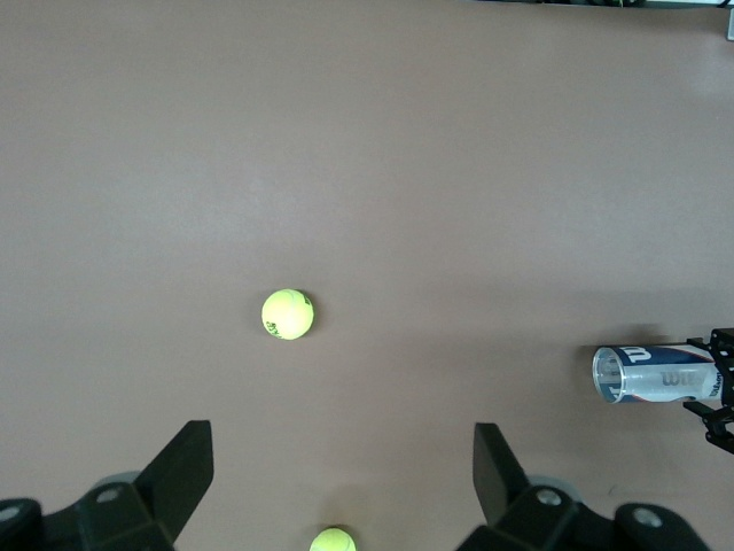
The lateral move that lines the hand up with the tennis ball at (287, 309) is 99mm left.
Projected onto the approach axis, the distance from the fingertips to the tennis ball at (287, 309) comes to 418mm.
